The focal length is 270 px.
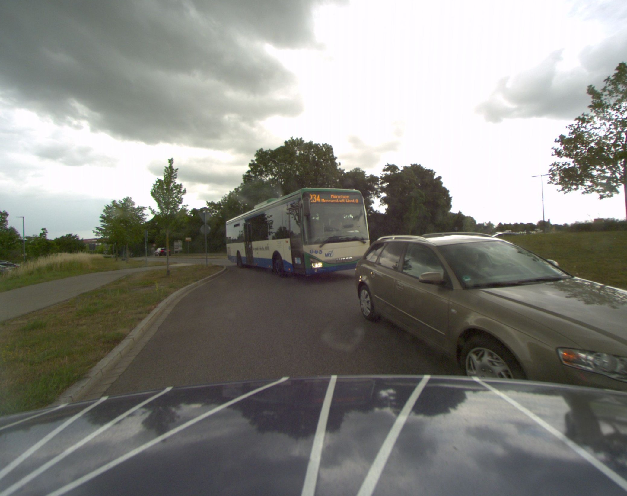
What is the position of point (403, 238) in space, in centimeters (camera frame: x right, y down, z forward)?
(1392, -150, 4092)

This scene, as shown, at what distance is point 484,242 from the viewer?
48.8 ft

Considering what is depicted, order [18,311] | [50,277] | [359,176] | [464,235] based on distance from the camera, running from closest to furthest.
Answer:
[18,311]
[50,277]
[359,176]
[464,235]

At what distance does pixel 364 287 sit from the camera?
4610mm

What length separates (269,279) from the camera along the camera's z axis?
11.3m

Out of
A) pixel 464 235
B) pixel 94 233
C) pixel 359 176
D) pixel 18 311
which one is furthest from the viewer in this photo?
pixel 464 235

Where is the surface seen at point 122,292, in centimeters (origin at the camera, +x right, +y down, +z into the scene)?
(-643, 148, 993)

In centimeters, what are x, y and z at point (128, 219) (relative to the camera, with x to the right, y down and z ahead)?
(-1722, -276, 2731)

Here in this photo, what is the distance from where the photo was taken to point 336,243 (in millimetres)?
8968

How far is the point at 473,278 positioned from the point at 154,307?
7.17m

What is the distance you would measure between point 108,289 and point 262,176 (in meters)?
31.1

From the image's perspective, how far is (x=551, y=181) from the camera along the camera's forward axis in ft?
42.9

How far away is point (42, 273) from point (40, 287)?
687 cm

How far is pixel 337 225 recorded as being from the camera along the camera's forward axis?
428 inches

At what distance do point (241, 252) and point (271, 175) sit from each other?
28000mm

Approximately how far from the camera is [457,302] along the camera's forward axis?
2700 mm

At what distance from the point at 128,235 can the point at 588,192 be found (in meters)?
34.1

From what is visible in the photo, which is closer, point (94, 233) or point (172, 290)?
point (172, 290)

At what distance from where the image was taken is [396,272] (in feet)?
12.4

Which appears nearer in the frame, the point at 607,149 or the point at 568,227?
the point at 607,149

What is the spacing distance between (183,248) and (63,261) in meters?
51.3

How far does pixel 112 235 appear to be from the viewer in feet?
85.3
